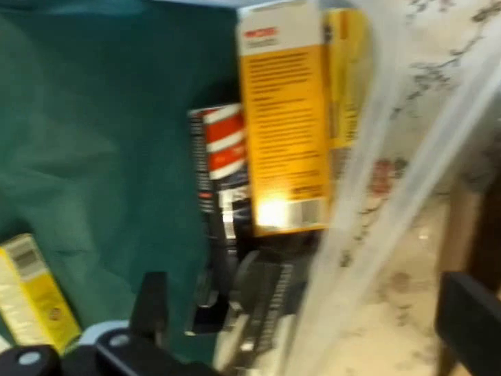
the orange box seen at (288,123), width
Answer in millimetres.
around 51 mm

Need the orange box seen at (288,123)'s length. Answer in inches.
around 5.4 in

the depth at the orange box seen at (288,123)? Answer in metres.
around 0.302 m

